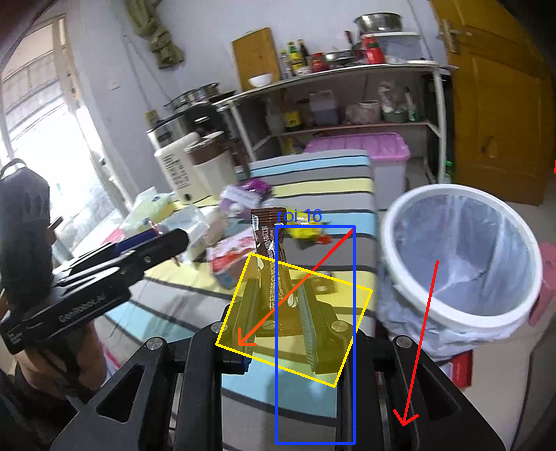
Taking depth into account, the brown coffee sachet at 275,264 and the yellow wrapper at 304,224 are 13.6 cm apart.
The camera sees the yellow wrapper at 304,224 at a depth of 25.5 cm.
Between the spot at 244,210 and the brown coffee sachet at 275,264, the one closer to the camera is the brown coffee sachet at 275,264.
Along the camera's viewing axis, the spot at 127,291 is 9.3 cm out.
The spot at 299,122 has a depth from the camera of 118.6 cm.
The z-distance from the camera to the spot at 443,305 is 13.8 cm.
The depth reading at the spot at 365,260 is 22.1 cm.
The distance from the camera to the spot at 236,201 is 29.0 cm.
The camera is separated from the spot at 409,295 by 16.6 cm.
